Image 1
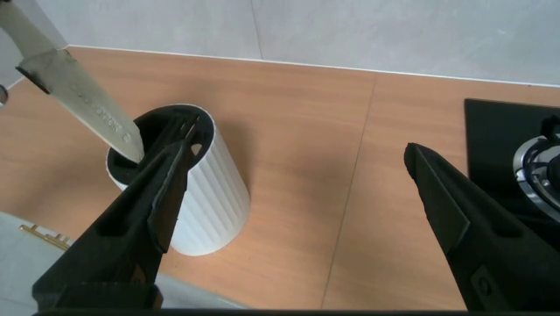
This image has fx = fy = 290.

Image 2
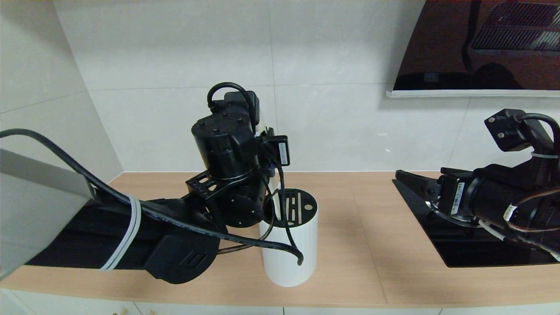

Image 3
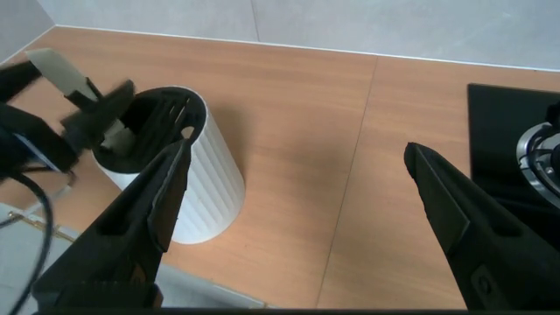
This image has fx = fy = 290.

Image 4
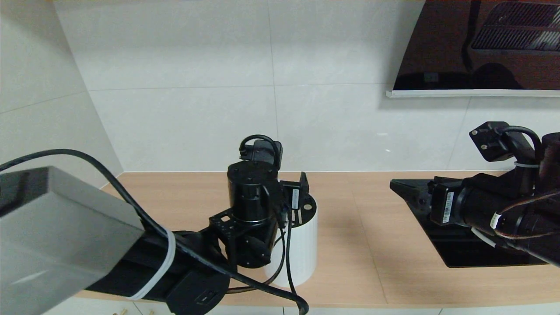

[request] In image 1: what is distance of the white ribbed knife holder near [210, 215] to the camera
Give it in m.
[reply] 0.400 m
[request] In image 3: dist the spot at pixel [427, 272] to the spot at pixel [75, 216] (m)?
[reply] 0.590 m
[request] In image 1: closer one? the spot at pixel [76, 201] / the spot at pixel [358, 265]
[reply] the spot at pixel [358, 265]
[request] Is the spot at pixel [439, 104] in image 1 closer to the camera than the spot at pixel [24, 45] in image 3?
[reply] yes
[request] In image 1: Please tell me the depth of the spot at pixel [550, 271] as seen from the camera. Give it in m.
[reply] 0.064 m
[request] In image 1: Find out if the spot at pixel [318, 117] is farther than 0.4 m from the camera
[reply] yes
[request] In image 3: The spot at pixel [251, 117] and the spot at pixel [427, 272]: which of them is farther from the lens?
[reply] the spot at pixel [251, 117]
